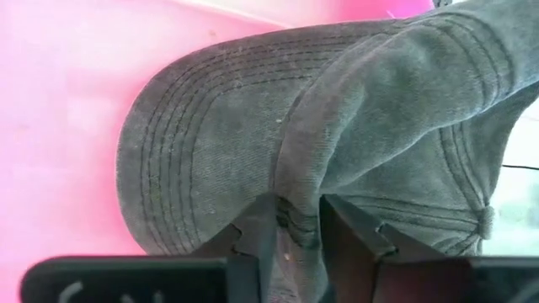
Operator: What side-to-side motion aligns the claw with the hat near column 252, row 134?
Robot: left by 0.7 inches
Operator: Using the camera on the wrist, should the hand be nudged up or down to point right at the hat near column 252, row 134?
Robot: up
